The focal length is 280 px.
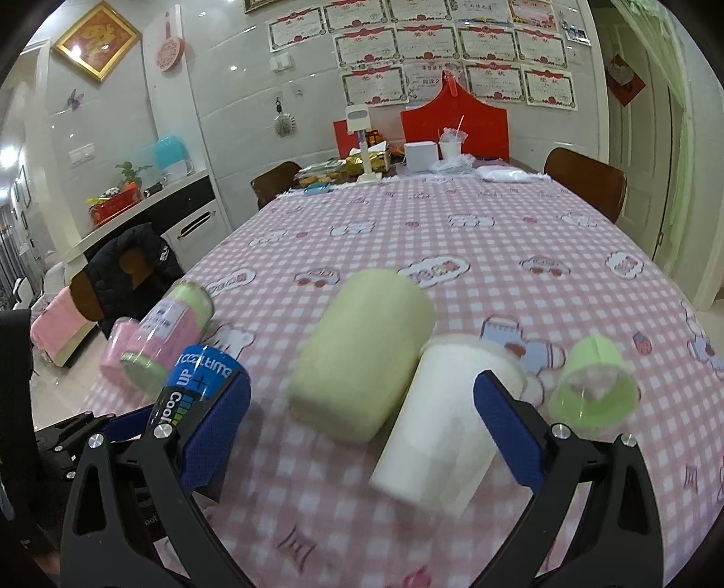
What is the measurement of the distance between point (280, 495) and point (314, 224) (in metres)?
0.485

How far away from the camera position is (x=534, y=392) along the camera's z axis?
0.176m

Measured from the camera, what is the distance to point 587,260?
293mm

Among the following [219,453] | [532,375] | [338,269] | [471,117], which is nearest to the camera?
[219,453]

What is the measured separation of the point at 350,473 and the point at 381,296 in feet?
0.399

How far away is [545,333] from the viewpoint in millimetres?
219

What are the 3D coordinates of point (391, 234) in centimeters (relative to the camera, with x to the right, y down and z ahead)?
(5.1, -10.0, 44.3)

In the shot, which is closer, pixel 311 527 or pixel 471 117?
pixel 311 527

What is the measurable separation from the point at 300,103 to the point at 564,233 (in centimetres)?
123.4

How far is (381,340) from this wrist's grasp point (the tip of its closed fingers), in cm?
3.9

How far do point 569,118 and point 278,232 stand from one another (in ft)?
4.554

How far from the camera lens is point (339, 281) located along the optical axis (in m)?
0.355

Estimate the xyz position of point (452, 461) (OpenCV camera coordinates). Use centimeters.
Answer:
(4.2, 7.6, 10.8)

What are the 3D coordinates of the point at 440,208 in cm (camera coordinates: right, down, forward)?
(15.5, -16.9, 50.4)

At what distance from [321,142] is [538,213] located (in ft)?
3.536

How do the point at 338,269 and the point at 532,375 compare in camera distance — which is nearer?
the point at 532,375

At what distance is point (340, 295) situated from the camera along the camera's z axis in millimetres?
204

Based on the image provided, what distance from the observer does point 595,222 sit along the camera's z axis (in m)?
0.376

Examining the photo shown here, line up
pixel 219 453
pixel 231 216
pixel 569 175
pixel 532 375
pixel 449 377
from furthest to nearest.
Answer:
pixel 231 216 → pixel 569 175 → pixel 532 375 → pixel 449 377 → pixel 219 453

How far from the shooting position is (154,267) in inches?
34.14

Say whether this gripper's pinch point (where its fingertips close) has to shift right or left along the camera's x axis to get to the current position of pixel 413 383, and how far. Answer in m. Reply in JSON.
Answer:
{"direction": "right", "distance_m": 0.029}

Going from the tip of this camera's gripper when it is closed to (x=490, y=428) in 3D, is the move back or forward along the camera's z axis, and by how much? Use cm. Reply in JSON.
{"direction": "back", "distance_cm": 3.7}

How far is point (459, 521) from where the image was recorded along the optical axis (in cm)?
11.8

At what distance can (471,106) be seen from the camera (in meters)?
0.797

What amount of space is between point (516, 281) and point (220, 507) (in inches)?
14.23

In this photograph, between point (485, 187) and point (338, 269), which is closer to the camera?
point (338, 269)

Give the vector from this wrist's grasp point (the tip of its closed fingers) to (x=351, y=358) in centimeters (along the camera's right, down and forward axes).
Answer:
(-0.6, -0.1, 2.6)
